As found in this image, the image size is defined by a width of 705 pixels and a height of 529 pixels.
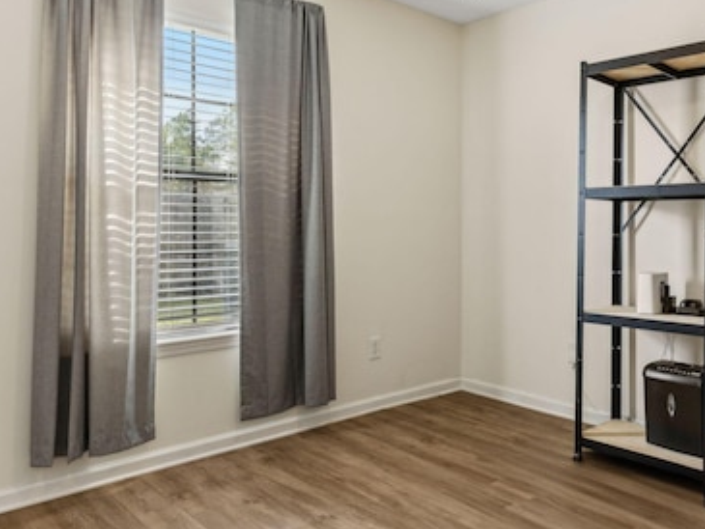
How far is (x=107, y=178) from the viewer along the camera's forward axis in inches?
112

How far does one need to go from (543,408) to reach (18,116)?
3.18 meters

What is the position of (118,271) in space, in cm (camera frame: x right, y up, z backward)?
(-101, -3, -288)

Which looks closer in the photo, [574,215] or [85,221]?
[85,221]

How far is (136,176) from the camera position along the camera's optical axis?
2.92 metres

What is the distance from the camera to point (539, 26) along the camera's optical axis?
378 cm

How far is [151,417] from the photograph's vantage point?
10.00 feet

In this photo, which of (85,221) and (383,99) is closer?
(85,221)

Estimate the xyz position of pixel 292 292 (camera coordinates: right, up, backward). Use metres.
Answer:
(-0.31, -0.15, -3.45)

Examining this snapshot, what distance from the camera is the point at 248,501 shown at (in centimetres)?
273

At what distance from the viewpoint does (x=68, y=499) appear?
2.83 metres

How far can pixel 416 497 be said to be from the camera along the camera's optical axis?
268 cm

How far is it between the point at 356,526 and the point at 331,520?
113mm

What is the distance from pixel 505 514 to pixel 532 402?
1.52m

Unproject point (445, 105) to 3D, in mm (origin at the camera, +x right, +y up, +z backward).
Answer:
(652, 1107, -4226)

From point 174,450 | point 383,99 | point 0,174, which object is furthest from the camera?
point 383,99

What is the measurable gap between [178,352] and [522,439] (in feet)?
6.08

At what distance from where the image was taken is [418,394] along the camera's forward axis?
4.15m

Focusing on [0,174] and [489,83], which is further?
[489,83]

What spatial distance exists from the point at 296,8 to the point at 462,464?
2540 millimetres

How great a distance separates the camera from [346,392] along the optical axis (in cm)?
380

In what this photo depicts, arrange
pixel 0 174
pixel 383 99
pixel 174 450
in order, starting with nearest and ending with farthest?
pixel 0 174 → pixel 174 450 → pixel 383 99

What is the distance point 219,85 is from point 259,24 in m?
0.39
